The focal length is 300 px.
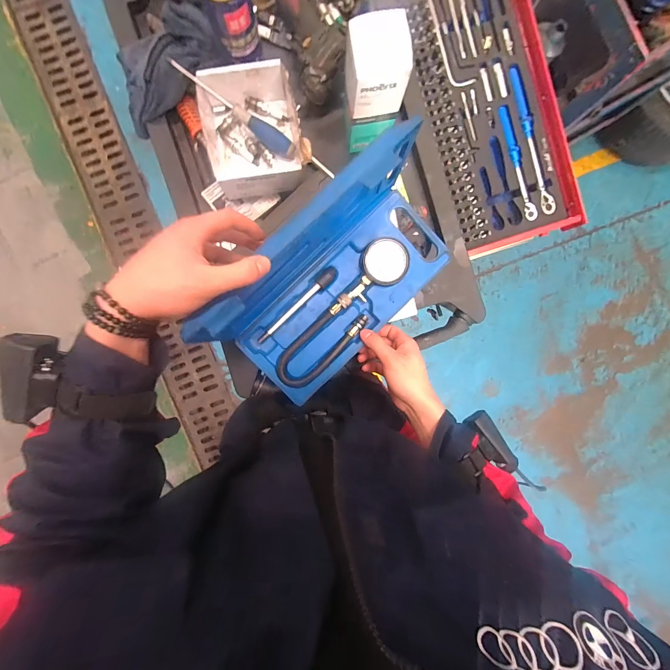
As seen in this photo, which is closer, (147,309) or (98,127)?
(147,309)

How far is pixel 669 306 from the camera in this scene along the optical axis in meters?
1.56

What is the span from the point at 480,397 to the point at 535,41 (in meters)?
1.34

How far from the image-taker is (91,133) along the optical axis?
4.413 ft

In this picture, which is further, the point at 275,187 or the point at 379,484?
the point at 275,187

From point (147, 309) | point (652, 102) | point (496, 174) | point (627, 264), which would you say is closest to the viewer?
point (147, 309)

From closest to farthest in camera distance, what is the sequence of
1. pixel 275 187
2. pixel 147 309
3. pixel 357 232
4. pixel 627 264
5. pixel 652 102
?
1. pixel 147 309
2. pixel 357 232
3. pixel 275 187
4. pixel 652 102
5. pixel 627 264

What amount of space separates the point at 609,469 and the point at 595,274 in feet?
3.37

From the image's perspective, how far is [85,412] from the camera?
247mm

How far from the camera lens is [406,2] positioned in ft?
1.86

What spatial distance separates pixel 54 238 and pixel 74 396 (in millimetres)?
1682

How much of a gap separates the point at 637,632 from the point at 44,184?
2078mm

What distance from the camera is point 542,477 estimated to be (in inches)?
59.88

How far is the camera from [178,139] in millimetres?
517

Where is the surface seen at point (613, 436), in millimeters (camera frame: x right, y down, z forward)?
(1484, 540, 1575)

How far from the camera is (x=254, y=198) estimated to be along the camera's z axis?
1.676ft

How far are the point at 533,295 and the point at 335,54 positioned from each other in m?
1.51

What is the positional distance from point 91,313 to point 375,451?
11.43 inches

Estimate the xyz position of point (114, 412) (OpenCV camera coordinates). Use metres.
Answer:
(-0.196, 0.069, 0.262)

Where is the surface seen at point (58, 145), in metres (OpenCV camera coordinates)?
(-1.261, -0.863, 1.346)

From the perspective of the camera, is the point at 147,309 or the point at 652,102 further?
the point at 652,102

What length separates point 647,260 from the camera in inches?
60.70

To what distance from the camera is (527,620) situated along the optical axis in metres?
0.18
